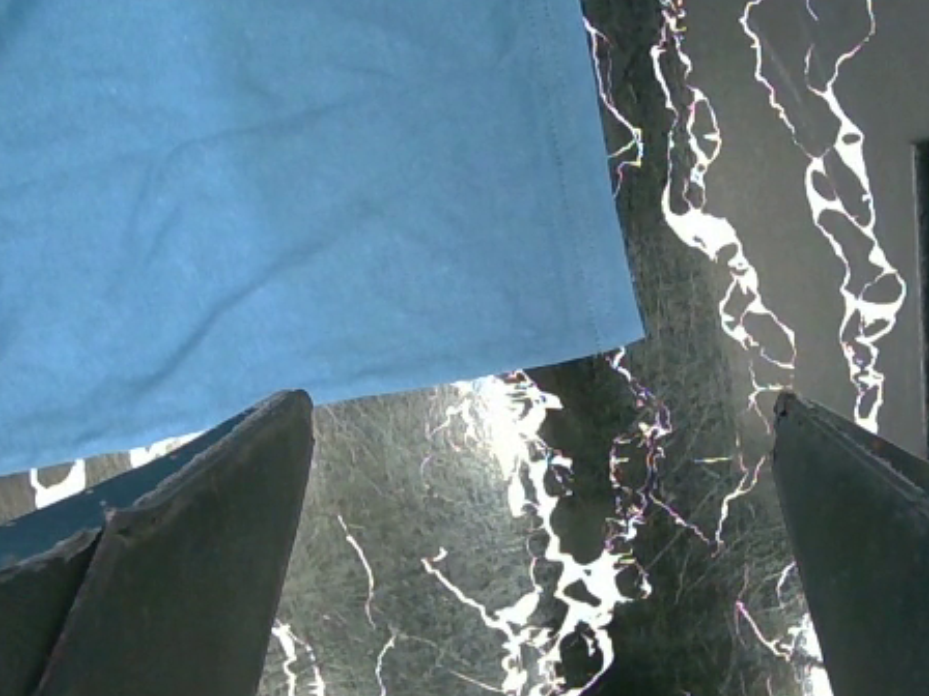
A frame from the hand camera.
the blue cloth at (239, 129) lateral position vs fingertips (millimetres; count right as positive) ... -102
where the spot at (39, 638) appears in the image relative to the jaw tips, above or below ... below
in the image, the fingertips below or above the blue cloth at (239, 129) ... below
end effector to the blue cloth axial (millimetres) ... 145
